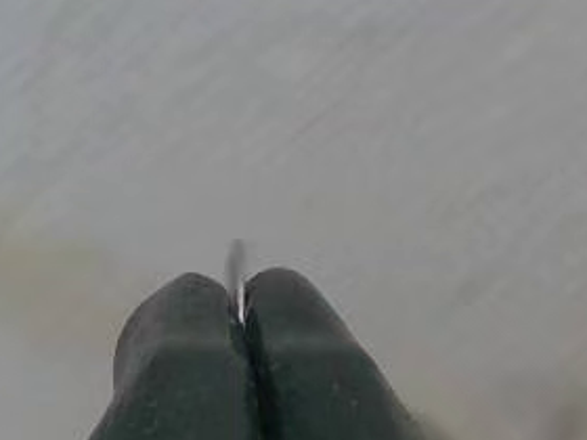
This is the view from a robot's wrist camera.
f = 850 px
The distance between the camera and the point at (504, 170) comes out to 7 inches.
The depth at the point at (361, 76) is 7 inches.
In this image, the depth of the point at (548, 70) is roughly 7 inches.
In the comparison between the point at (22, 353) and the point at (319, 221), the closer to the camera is the point at (319, 221).
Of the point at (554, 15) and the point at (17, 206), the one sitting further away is the point at (17, 206).
